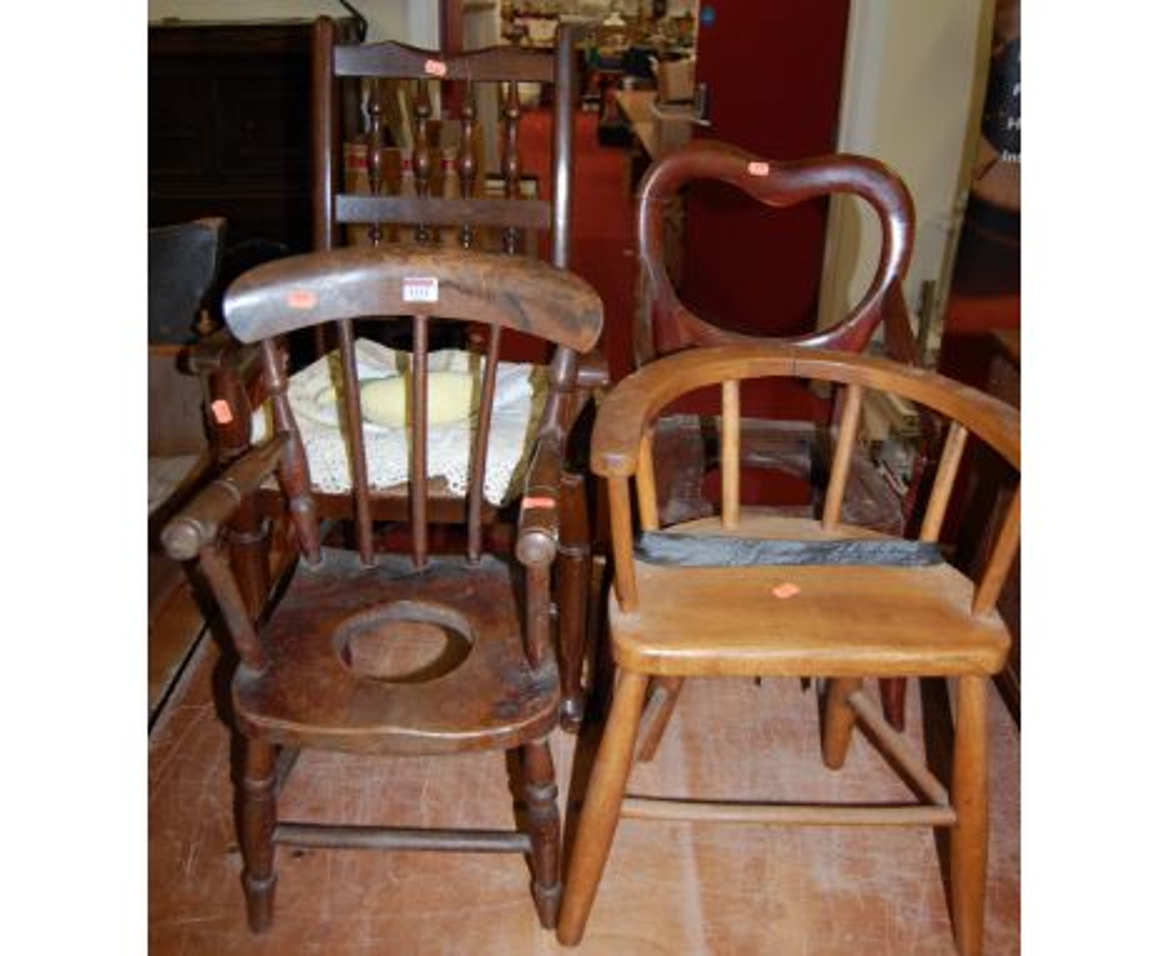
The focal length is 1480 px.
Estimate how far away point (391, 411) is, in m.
1.637
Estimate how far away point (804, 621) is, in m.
1.304
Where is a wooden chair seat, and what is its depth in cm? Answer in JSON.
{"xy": [806, 621], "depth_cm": 130.4}
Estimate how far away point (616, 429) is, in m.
1.232
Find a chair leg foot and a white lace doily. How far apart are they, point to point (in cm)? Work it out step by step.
Chair leg foot: at (601, 807), depth: about 133.0 cm
White lace doily: at (396, 441), depth: about 158.9 cm
Gap across the image: about 39.8 cm
Depth gap = 158.9 - 133.0 = 25.9 cm
Total distance = sqrt(gap across the image^2 + depth gap^2) = sqrt(39.8^2 + 25.9^2) = 47.5 cm
